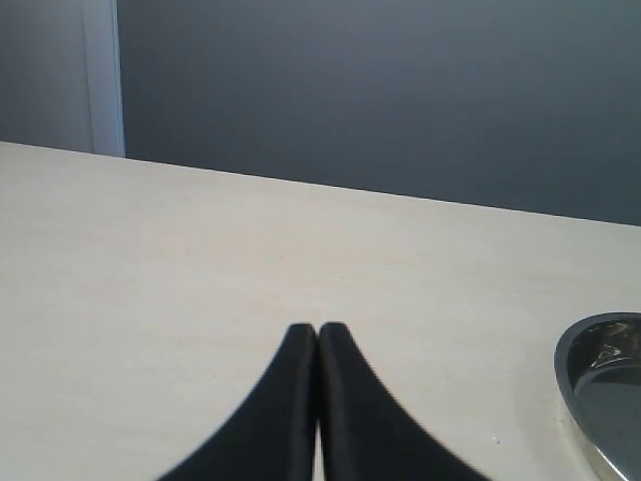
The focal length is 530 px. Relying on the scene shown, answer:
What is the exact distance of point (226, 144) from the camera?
3.238 ft

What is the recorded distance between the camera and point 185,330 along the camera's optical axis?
42.1 cm

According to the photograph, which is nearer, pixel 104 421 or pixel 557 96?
pixel 104 421

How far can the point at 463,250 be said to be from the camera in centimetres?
59.9

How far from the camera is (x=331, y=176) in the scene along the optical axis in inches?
39.50

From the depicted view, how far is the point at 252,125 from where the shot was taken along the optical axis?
0.96m

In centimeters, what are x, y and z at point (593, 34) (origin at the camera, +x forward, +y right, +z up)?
(85.5, 43.7, 33.0)

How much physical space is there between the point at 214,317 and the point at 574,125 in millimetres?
766

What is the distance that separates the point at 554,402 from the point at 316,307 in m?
0.20

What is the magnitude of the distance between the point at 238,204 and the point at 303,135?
379 millimetres

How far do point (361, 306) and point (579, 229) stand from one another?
0.37 meters

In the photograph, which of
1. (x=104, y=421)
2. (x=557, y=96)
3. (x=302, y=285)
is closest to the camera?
(x=104, y=421)

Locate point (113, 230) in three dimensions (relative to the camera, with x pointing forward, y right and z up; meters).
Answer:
(0.536, -0.211, 0.010)

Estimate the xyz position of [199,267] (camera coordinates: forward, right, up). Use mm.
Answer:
(499, -115, -26)

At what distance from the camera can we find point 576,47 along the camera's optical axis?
865 mm

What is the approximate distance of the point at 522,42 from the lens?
34.12 inches

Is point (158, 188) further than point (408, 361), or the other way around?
point (158, 188)

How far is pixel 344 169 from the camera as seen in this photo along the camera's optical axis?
994 millimetres

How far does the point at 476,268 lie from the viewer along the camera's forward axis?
0.57 m

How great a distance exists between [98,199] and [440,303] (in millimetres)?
388

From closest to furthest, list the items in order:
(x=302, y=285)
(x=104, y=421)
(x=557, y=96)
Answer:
(x=104, y=421) → (x=302, y=285) → (x=557, y=96)

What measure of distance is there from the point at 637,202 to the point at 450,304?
679mm

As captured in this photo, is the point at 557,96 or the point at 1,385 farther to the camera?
the point at 557,96
